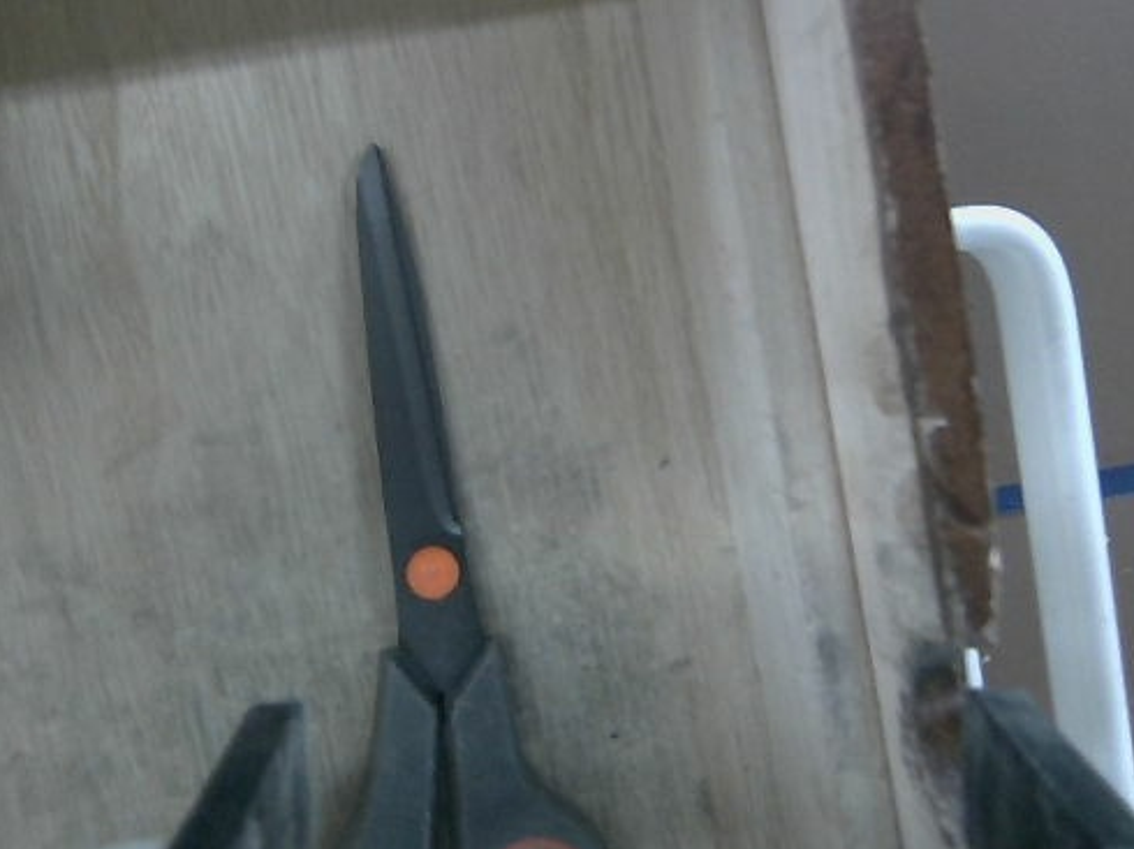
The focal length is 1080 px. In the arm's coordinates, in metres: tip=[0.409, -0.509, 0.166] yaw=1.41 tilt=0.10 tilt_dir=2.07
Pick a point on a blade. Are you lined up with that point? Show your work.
Blade: pixel (443, 637)
Where the gripper would land: (590, 613)
Error right in the image ~ -0.028 m
Error up in the image ~ -0.002 m
Image right, in the arm's axes = (cos(yaw), sin(yaw)) = (cos(1.41), sin(1.41)) = (0.160, 0.987)
Image up, in the arm's axes = (-sin(yaw), cos(yaw)) = (-0.987, 0.160)
Move = error right * image right + error up * image up = -0.028 * (0.160, 0.987) + (-0.002) * (-0.987, 0.160) = (-0.003, -0.028) m
New position = tip + move = (0.409, -0.509) + (-0.003, -0.028) = (0.406, -0.537) m
Length of the move = sqrt((-0.003)**2 + (-0.028)**2) = 0.028 m
Lined up (within 0.02 m)? 0.028 >= 0.02, so no
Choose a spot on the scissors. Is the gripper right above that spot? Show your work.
Scissors: pixel (454, 810)
Where the gripper would land: (590, 613)
Error right in the image ~ -0.027 m
Error up in the image ~ -0.034 m
Image right, in the arm's axes = (cos(yaw), sin(yaw)) = (cos(1.41), sin(1.41)) = (0.160, 0.987)
Image up, in the arm's axes = (-sin(yaw), cos(yaw)) = (-0.987, 0.160)
Move = error right * image right + error up * image up = -0.027 * (0.160, 0.987) + (-0.034) * (-0.987, 0.160) = (0.029, -0.032) m
New position = tip + move = (0.409, -0.509) + (0.029, -0.032) = (0.438, -0.541) m
Length of the move = sqrt(0.029**2 + (-0.032)**2) = 0.043 m
Lined up (within 0.02 m)? 0.043 >= 0.02, so no
